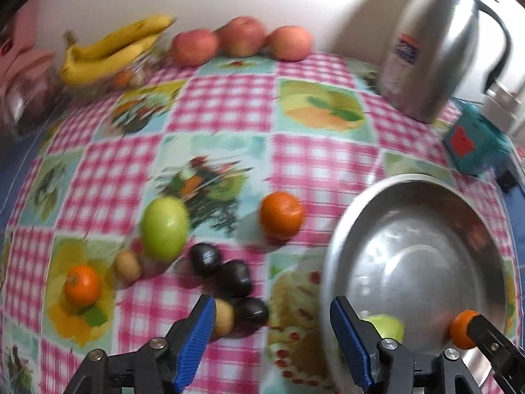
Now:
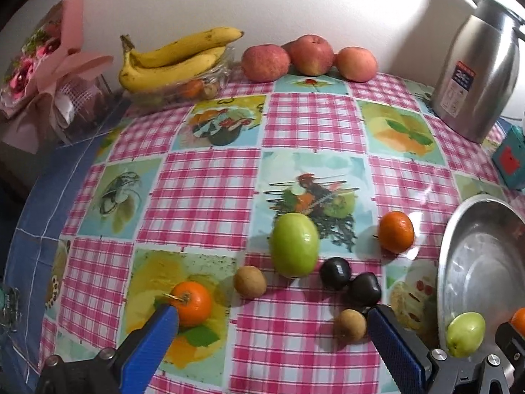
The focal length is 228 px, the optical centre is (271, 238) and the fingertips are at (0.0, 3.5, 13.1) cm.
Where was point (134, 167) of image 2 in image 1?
[64, 159]
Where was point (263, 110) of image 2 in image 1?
[177, 96]
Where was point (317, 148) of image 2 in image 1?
[217, 130]
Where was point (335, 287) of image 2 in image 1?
[203, 274]
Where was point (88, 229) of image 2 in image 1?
[25, 219]
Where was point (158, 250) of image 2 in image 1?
[69, 236]
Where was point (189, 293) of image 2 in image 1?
[76, 276]
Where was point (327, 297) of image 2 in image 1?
[199, 285]
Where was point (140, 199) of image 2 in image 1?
[63, 190]
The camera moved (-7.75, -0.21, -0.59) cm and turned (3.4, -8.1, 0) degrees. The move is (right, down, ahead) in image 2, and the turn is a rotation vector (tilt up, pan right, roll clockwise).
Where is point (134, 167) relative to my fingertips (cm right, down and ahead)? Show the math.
Same point in image 1: (64, 159)
Lens distortion: too large to triangulate
Depth: about 25.7 cm
Right of the camera: about -18.4 cm
Down from the camera: about -9.5 cm
From the fingertips = (right, down, depth) - fingertips = (-18.4, -9.5, 25.7) - (0.0, 3.5, 13.1) = (-18.4, -13.0, 12.6) cm
Between the fingers? no
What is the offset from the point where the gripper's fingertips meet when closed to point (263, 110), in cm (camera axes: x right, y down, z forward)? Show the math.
Same point in image 1: (177, 96)
Lens distortion: too large to triangulate
Depth: about 27.2 cm
Right of the camera: about -1.0 cm
Down from the camera: about -17.2 cm
From the fingertips = (right, down, depth) - fingertips = (-1.0, -17.2, 27.2) - (0.0, 3.5, 13.1) = (-1.0, -20.7, 14.1) cm
Between the fingers? no
